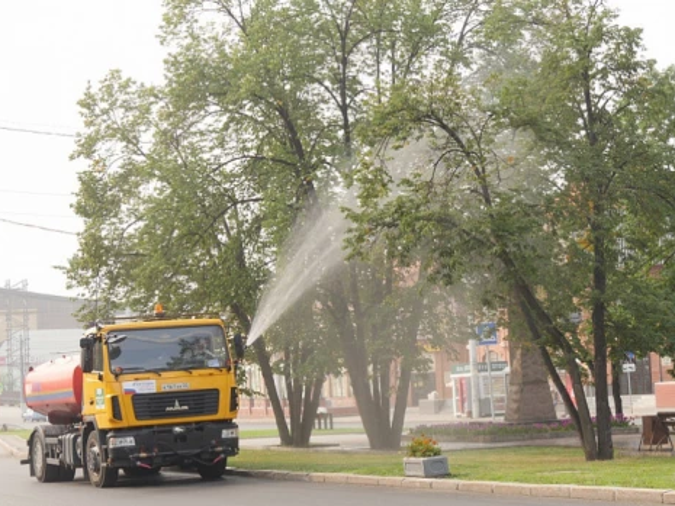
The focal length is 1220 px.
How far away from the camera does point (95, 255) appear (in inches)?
1359

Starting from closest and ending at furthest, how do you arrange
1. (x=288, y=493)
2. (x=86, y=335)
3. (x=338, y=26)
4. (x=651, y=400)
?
(x=288, y=493), (x=86, y=335), (x=338, y=26), (x=651, y=400)

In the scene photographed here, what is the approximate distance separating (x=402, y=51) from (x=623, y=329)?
11.2m

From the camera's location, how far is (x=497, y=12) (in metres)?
26.7

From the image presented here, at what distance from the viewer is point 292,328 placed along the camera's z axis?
3279cm

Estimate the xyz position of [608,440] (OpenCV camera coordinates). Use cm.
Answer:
(534, 369, 2404)

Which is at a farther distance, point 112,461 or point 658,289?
point 658,289

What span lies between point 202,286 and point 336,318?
3.70 meters

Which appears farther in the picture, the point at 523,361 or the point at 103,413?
the point at 523,361

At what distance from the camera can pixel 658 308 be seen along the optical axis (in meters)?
23.7

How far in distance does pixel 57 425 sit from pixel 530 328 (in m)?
10.4

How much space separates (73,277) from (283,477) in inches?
537

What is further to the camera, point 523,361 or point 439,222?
point 523,361

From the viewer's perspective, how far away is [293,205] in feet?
98.2

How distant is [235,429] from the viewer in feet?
78.0

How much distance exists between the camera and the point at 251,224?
32175mm

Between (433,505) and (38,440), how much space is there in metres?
14.0

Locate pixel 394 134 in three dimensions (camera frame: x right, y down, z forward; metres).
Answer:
(1.05, -2.22, 22.77)

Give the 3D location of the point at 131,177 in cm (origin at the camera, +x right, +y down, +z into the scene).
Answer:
(-578, -212, 3433)

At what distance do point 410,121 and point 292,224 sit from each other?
7717 mm

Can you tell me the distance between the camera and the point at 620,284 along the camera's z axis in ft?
78.5

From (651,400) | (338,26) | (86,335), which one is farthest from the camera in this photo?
(651,400)

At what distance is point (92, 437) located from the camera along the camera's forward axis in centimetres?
2415
